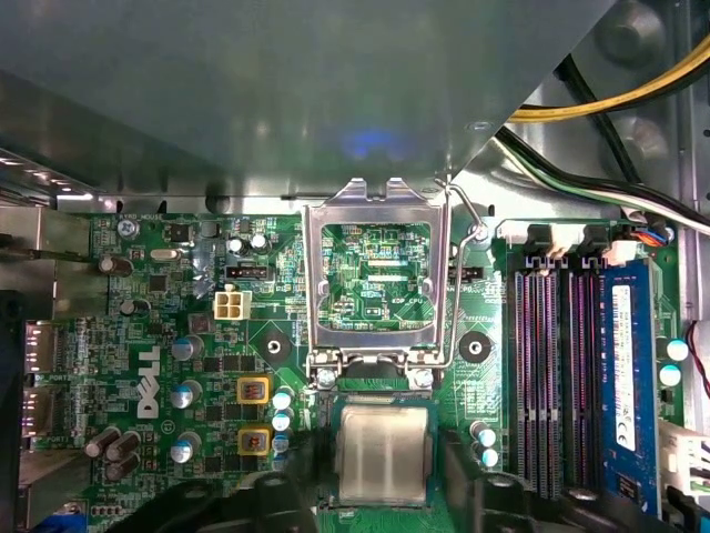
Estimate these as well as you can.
<question>is the cpu thinner than 14 mm across</question>
<answer>no</answer>
<question>Quick one: depth of the motherboard? A rough figure will do.</question>
<answer>163 mm</answer>
<question>Estimate depth: the cpu. A rough figure will do.</question>
<answer>153 mm</answer>
<question>how far is the cpu at (384, 444) from the motherboard at (168, 333) in real life
A rough figure will do.</question>
<answer>89 mm</answer>
